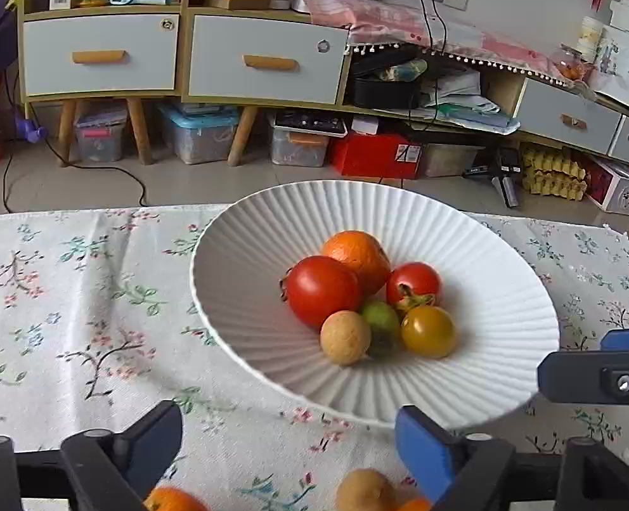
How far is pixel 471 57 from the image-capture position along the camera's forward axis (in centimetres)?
114.6

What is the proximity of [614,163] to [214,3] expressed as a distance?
4.847ft

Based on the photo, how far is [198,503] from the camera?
152 mm

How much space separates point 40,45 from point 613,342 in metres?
1.128

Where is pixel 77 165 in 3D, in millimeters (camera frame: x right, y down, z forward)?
(-595, -240, 1081)

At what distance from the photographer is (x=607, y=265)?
426 mm

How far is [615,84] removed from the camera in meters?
1.356

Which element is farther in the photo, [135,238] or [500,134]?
[500,134]

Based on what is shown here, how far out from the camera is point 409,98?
116.5cm

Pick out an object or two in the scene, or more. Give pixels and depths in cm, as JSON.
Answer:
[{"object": "tan longan", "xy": [345, 337], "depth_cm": 22.4}, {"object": "white ribbed plate", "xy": [494, 250], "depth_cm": 30.8}, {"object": "yellow tomato", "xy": [428, 331], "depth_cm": 24.0}, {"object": "green tomato", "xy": [381, 318], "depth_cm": 24.6}]

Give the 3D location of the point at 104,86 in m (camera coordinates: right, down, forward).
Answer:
(-0.474, -0.400, 0.964)

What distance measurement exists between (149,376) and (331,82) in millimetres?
1019

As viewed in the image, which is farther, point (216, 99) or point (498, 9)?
point (498, 9)

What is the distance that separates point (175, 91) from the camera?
3.373ft

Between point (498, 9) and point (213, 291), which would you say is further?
point (498, 9)

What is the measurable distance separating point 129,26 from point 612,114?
1.473 m

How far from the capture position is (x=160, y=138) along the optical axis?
1181mm

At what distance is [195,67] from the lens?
1.002 metres
